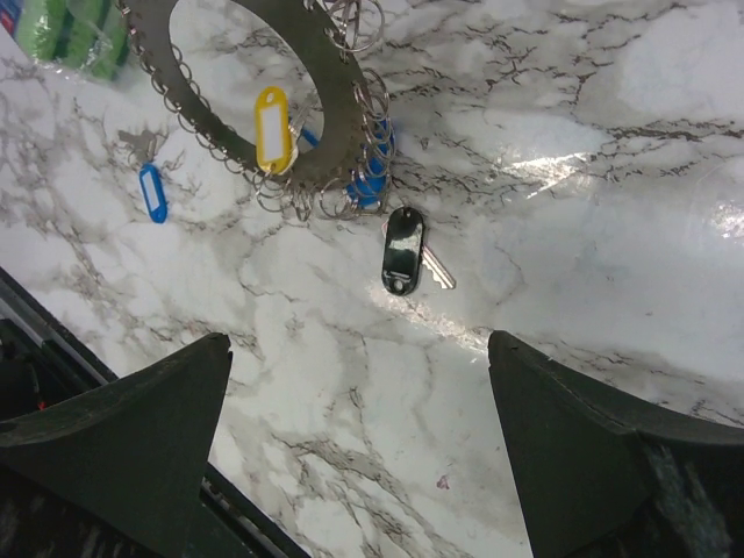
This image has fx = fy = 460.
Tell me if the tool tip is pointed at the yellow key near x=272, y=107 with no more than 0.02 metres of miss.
No.

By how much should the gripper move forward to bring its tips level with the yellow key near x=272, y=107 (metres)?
Roughly 0.132 metres.

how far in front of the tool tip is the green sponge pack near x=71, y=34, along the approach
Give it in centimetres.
Roughly 27.6 centimetres.

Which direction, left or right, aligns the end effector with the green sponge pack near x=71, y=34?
Left.

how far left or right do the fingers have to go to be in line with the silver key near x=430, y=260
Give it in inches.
Right by 1.4 inches.

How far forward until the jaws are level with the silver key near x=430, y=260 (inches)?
Roughly 3.3 inches.

